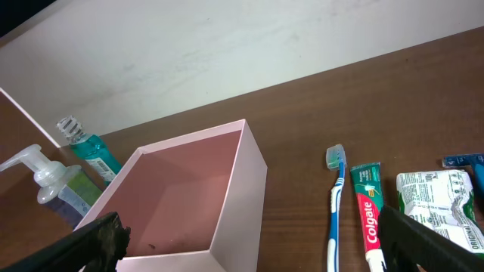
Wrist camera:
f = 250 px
Input: The bottle at pixel (88, 146): how far in front of the fingers, along the direction the hand points?
A. 0.174m
B. 0.299m
Output: B
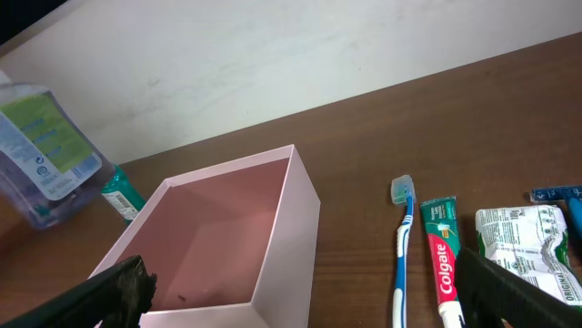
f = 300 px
Input: The blue toothbrush at pixel (403, 186): how far in front of the fingers, along the direction the hand points?
A. 0.353m
B. 0.216m
Output: B
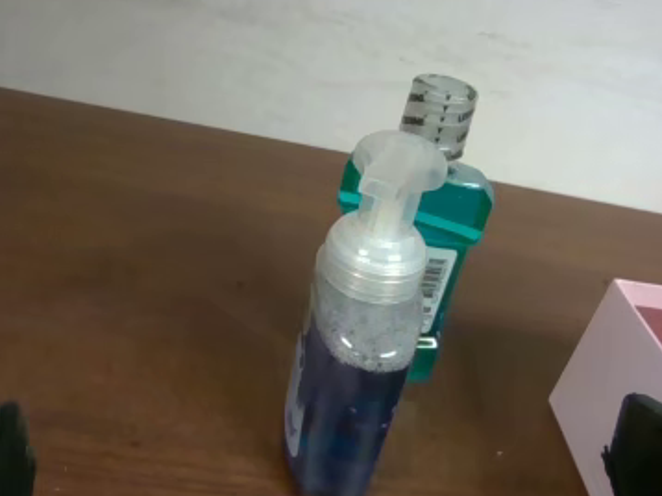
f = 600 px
Input: The bottle at pixel (355, 345): how far in front of the fingers, along the direction the hand points?
A. 0.059m
B. 0.114m
Output: B
